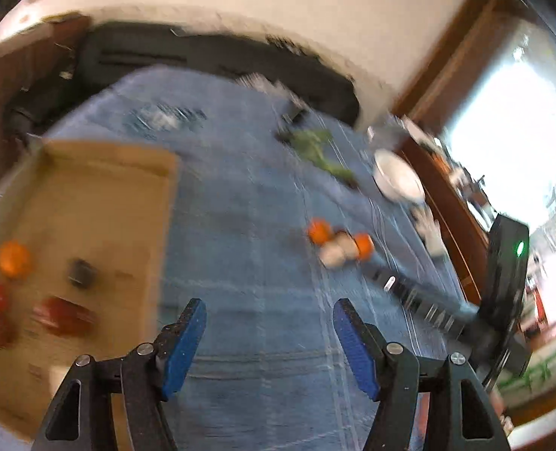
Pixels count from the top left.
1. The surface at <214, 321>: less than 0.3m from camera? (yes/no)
Yes
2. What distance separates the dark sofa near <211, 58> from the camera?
The dark sofa near <211, 58> sits about 0.989m away.
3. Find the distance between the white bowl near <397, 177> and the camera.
Approximately 0.535m.
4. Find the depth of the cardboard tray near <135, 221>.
Depth: 0.203m.
